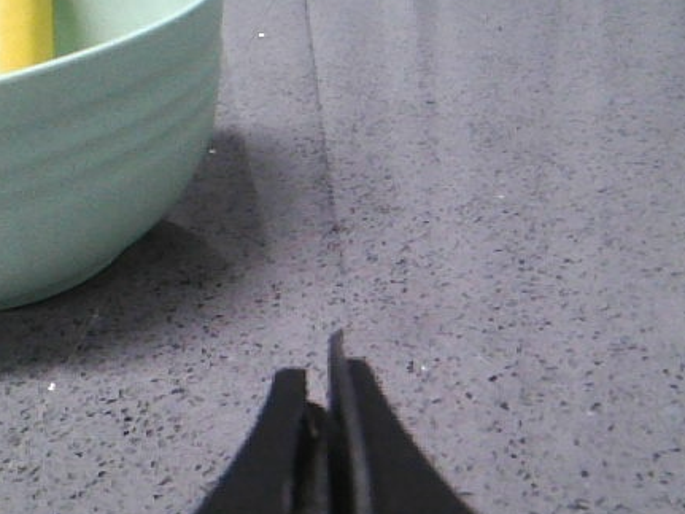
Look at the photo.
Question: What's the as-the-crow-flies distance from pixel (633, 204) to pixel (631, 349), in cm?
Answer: About 9 cm apart.

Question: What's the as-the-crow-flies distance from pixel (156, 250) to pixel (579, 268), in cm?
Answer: About 16 cm apart.

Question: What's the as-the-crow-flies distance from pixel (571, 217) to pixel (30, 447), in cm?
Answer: About 21 cm apart.

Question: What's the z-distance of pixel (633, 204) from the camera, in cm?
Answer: Around 31 cm.

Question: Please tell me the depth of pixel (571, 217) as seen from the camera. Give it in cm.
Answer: I'd estimate 31 cm.

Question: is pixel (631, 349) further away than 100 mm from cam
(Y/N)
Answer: Y

